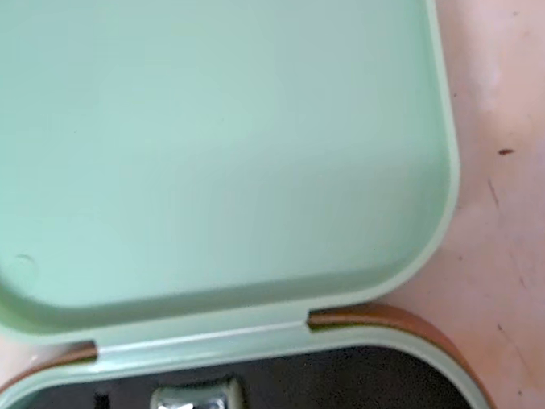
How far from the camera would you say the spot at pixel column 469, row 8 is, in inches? 4.7 inches
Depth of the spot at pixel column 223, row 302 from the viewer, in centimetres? 12.5 centimetres
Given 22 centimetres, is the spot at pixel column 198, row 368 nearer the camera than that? yes
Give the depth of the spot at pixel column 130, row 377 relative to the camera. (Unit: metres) 0.118 metres
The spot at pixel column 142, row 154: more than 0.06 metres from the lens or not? yes
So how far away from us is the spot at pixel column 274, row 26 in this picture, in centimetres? 12.6 centimetres
